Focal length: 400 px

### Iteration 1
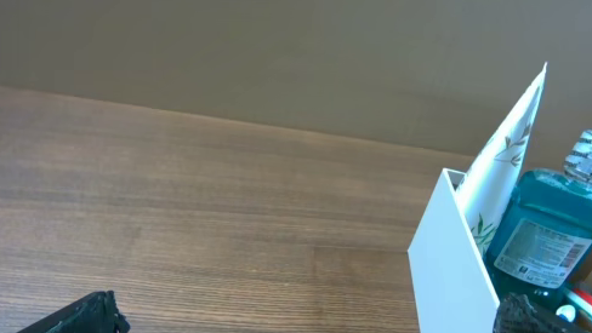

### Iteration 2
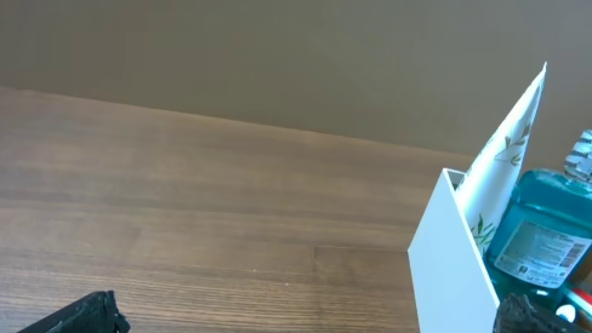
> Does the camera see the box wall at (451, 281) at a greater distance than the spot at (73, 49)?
no
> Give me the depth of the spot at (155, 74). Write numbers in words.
fifty-nine centimetres
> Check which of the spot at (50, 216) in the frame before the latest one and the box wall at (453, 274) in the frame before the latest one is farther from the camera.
the spot at (50, 216) in the frame before the latest one
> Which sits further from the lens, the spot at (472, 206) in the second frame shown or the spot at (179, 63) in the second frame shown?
the spot at (179, 63) in the second frame shown
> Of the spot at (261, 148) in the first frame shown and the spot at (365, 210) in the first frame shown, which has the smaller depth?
the spot at (365, 210) in the first frame shown
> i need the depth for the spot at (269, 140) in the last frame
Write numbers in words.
fifty-eight centimetres
